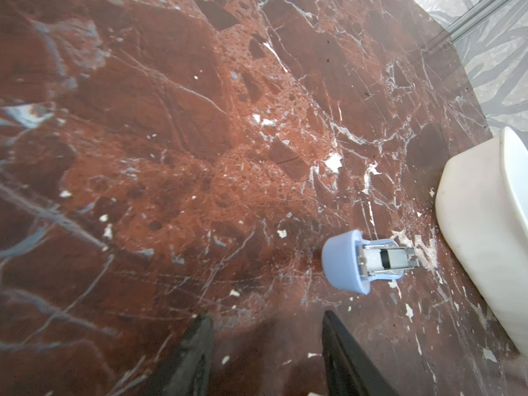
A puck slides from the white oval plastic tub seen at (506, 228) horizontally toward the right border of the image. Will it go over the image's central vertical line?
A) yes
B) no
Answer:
B) no
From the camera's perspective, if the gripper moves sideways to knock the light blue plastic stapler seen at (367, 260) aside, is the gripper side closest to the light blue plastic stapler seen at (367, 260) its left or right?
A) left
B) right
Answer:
B) right
